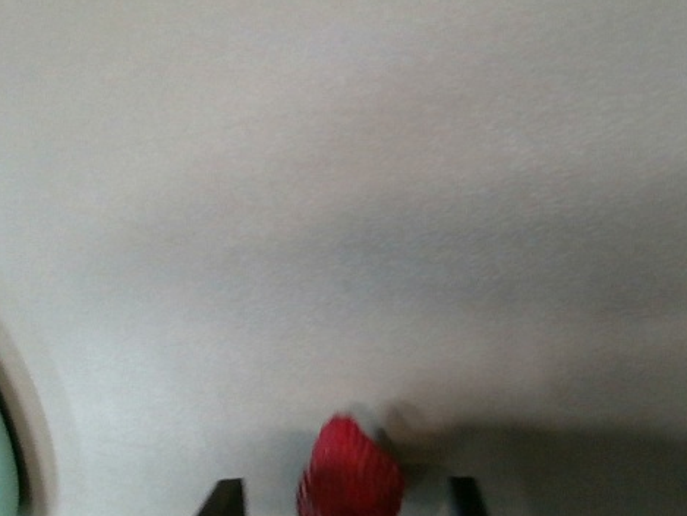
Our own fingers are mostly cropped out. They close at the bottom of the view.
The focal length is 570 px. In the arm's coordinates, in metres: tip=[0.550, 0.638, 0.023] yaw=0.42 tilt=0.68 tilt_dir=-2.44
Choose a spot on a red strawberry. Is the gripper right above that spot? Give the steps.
Red strawberry: pixel (349, 496)
Going straight down, the gripper lands at: (347, 507)
Gap right in the image ≈ 0.004 m
Gap up in the image ≈ 0.009 m
Image right, in the arm's axes = (cos(yaw), sin(yaw)) = (cos(0.42), sin(0.42)) = (0.913, 0.408)
Image up, in the arm's axes = (-sin(yaw), cos(yaw)) = (-0.408, 0.913)
Move = gap right * image right + gap up * image up = 0.004 * (0.913, 0.408) + 0.009 * (-0.408, 0.913) = (0.000, 0.010) m
Goal = tip + move = (0.550, 0.638) + (0.000, 0.010) = (0.550, 0.648) m
Distance to move = sqrt(0.000^2 + 0.010^2) = 0.010 m
Lined up (within 0.02 m)? 0.010 < 0.02, so yes
